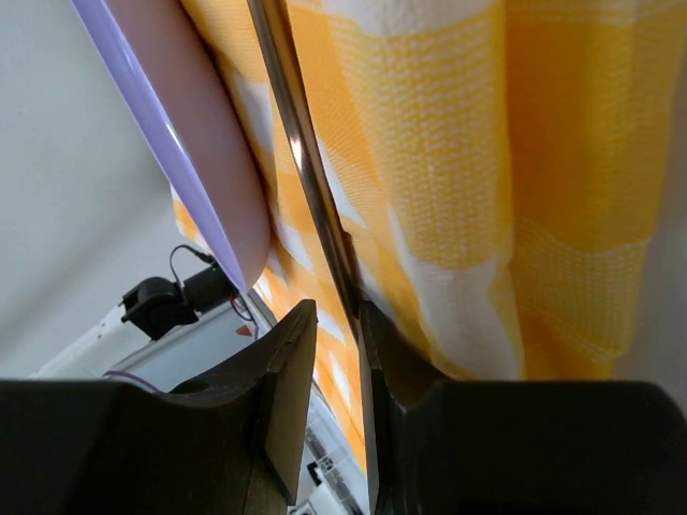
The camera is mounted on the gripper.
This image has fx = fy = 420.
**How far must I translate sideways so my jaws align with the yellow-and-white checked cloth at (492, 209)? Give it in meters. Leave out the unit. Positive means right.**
0.024

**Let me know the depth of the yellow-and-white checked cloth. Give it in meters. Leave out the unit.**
0.053

